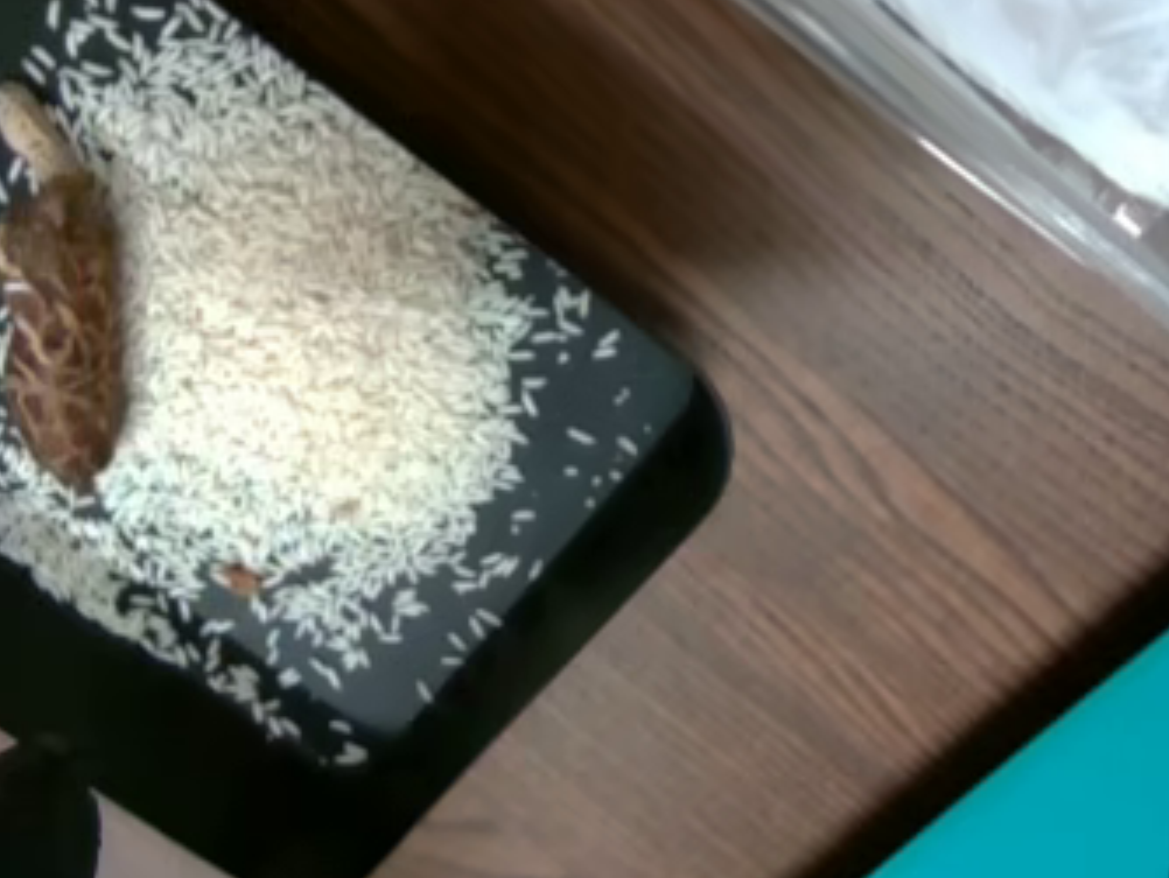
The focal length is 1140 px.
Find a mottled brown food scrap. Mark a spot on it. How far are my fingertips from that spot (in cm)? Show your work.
Where the fingertips would meet: at (630, 804), depth ≈ 9.5 cm
Mottled brown food scrap: at (50, 239), depth ≈ 25.1 cm
Ahead = object depth - fingertip depth = 25.1 - 9.5 = 15.6 cm
Right of the fingertips ≈ -13.0 cm
Down from the fingertips ≈ -7.0 cm
Total distance = sqrt(ahead^2 + right^2 + down^2) = sqrt(15.6^2 + (-13.0)^2 + (-7.0)^2) = 21.5 cm
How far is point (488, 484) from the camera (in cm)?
28.6
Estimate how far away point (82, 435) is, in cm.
26.7
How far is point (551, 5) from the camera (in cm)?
24.6
